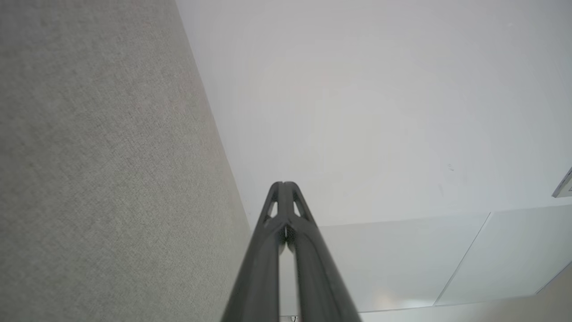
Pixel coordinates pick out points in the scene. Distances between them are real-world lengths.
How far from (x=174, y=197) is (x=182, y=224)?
0.099 feet

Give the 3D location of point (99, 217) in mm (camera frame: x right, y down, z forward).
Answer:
(-126, 44, 144)

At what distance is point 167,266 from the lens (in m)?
0.199

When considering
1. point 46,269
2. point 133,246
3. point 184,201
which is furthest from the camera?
point 184,201

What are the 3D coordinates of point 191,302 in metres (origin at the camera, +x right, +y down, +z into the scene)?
(-0.099, 0.160, 0.227)

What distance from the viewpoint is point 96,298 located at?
0.447ft

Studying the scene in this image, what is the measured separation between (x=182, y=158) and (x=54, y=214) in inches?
4.97

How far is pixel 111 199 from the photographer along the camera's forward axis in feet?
0.504

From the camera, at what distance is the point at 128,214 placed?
166 mm

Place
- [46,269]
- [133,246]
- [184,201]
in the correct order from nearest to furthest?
[46,269] < [133,246] < [184,201]

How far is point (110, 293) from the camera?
14.6cm

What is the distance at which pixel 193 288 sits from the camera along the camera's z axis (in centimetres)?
23.3

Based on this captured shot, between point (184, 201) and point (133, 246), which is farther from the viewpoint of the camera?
point (184, 201)

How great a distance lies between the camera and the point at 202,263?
25.3 centimetres

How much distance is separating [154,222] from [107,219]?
0.143 feet

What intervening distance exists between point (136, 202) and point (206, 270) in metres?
0.137

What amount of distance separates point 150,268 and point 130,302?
0.089ft

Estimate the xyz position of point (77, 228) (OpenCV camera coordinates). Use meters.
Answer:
(-0.128, 0.047, 0.130)

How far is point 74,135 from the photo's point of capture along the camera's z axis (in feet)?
0.436

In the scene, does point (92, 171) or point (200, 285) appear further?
point (200, 285)

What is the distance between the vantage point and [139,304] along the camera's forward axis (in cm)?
16.7

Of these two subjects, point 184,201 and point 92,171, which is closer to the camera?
point 92,171

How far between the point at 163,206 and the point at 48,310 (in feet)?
0.335
